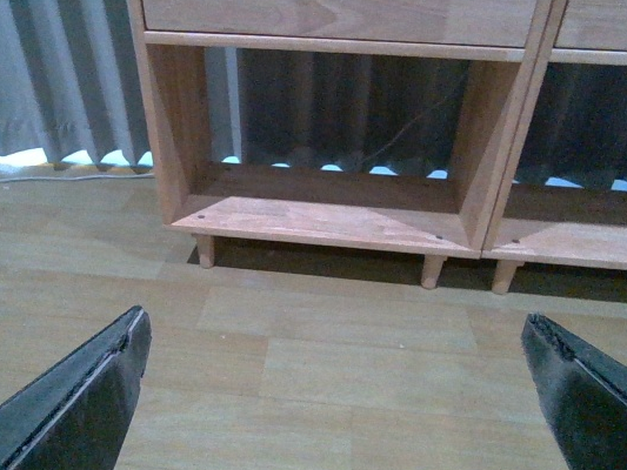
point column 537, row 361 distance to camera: 10.0 cm
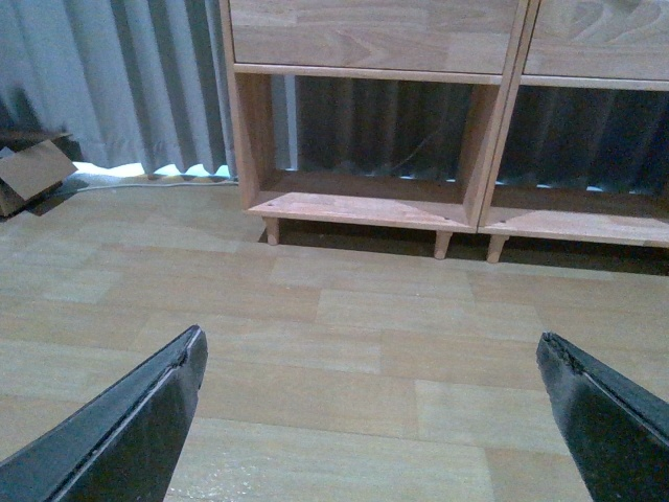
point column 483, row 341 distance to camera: 85.8 cm
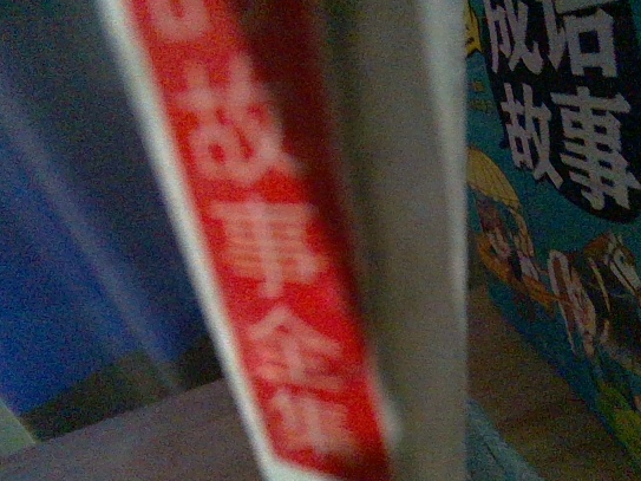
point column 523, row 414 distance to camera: 22.7 cm
